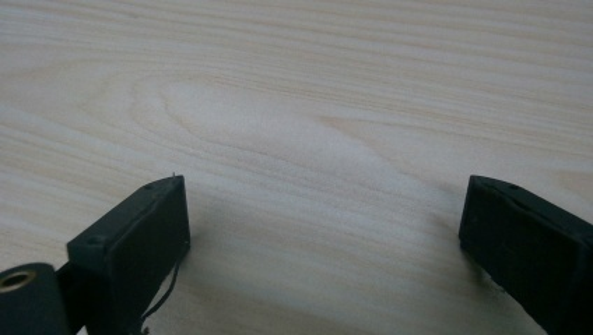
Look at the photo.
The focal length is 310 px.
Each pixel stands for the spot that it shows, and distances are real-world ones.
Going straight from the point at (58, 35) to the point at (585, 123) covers 23.8 centimetres.
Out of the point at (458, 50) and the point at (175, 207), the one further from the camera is the point at (458, 50).
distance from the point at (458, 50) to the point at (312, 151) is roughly 8.8 centimetres
